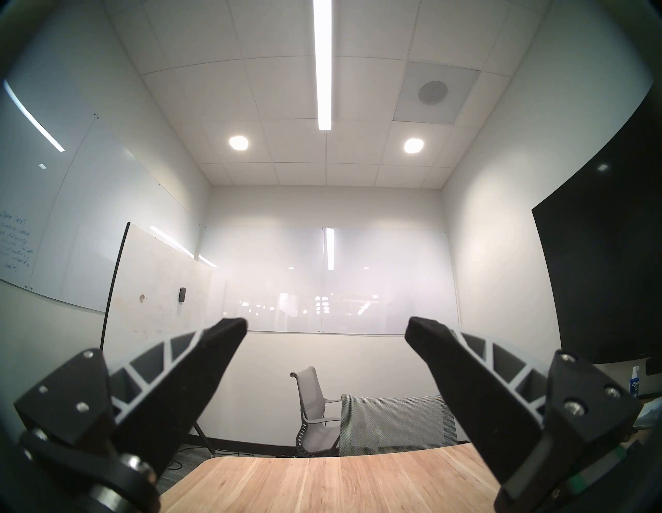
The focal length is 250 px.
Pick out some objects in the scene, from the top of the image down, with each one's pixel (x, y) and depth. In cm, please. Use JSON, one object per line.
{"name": "linear ceiling light", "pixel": [322, 8], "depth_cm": 122.1}
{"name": "round ceiling speaker", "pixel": [433, 92], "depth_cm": 190.8}
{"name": "round ceiling light", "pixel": [239, 143], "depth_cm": 254.4}
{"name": "round ceiling light", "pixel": [412, 145], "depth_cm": 251.1}
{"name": "whiteboard", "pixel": [276, 279], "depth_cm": 282.2}
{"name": "whiteboard", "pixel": [158, 290], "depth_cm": 181.8}
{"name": "gray mesh chair", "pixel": [369, 426], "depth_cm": 91.8}
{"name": "gray mesh chair", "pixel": [314, 438], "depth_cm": 161.9}

